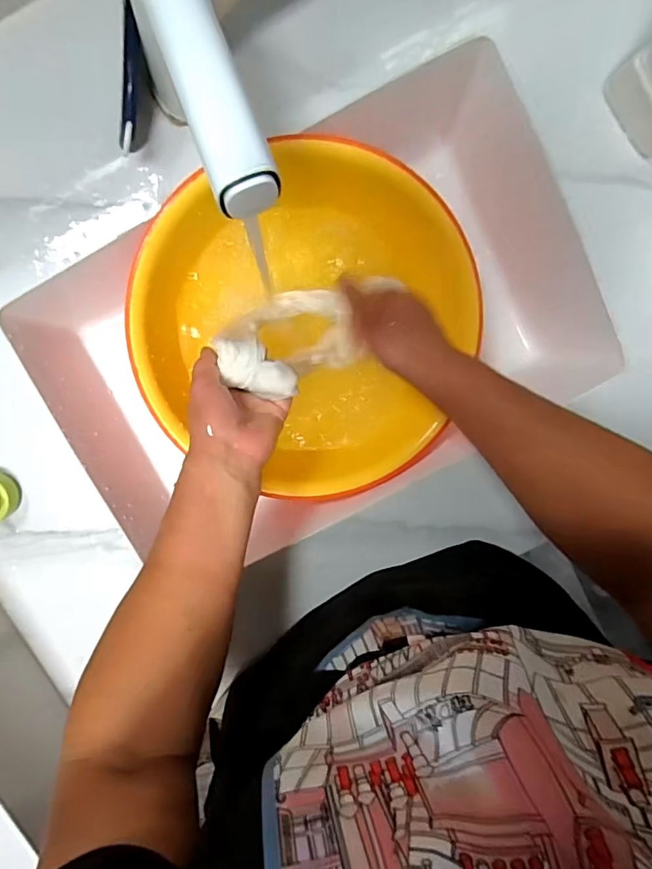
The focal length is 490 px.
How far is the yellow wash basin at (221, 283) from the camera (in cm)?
48.9
